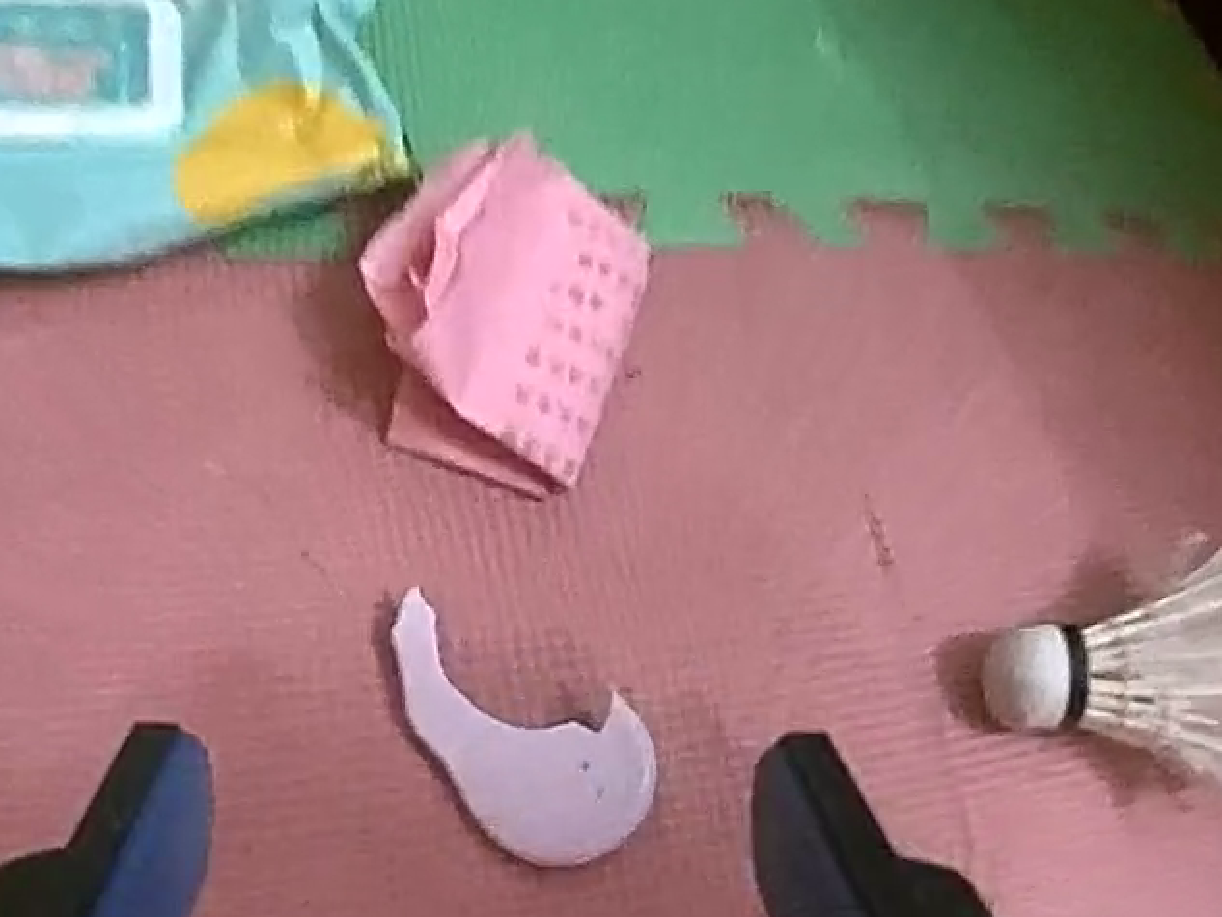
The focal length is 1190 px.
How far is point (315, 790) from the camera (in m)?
0.240
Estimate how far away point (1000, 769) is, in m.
0.268
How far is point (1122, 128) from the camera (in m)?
0.415
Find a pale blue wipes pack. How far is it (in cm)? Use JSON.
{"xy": [26, 56], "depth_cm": 29.3}
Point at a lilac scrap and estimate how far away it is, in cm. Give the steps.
Location: (527, 765)
Edges: (392, 684), (645, 821)
Size in pixels = √((645 - 392)² + (821 - 684)²) = 288 px
Physical size ≈ 6.1 cm
Distance = focal length × physical size / size in pixels = 1190 × 6.1 / 288 = 25.2 cm
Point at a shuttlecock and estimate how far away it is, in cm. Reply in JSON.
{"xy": [1165, 674], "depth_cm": 24.9}
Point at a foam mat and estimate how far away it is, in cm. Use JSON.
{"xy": [64, 520], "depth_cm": 25.9}
